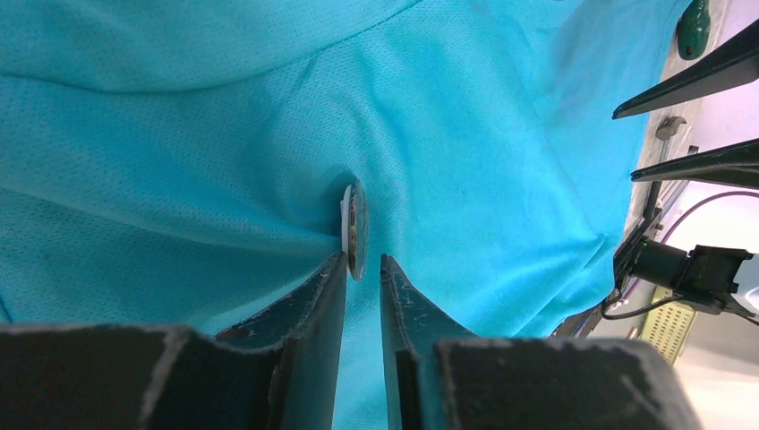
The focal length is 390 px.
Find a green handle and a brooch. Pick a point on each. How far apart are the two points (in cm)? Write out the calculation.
Green handle: at (692, 27), depth ≈ 40.2 cm
Brooch: at (355, 228), depth ≈ 16.4 cm
Gap across the image ≈ 39.6 cm
Depth gap = 40.2 - 16.4 = 23.8 cm
Total distance = sqrt(gap across the image^2 + depth gap^2) = sqrt(39.6^2 + 23.8^2) = 46.2 cm
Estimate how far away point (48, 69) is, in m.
0.093
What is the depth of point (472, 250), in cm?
26.4
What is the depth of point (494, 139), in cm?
23.4
